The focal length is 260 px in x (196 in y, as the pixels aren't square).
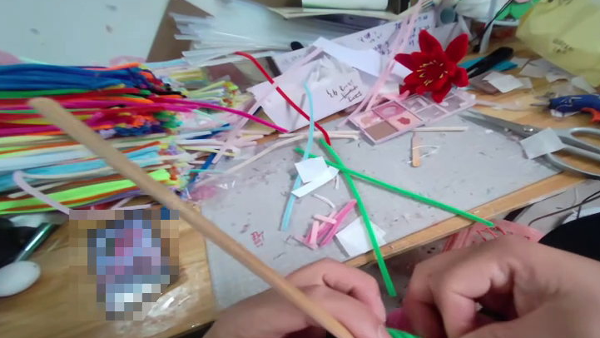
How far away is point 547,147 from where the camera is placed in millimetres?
254

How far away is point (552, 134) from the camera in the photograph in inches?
10.14

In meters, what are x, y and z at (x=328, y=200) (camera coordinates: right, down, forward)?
(0.037, 0.053, 0.331)

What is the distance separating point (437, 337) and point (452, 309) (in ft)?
0.078

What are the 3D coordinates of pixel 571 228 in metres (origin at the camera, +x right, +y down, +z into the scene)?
(0.310, 0.089, 0.220)

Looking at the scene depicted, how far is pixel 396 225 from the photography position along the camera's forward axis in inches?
10.57

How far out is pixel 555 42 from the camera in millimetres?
334

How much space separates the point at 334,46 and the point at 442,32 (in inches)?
8.79

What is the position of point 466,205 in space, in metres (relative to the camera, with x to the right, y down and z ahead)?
(0.187, 0.054, 0.255)

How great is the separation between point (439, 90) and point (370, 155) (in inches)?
7.55

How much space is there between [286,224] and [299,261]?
0.063 meters

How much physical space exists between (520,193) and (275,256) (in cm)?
29.7

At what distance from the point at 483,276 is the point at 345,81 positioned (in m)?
0.425

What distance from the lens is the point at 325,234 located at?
29.0cm

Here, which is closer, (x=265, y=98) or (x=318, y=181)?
(x=318, y=181)

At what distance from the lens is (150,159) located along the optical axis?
1.293 feet

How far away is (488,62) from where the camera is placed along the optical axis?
0.440 metres

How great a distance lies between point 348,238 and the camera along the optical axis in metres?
0.277

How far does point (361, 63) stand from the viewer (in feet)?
1.587
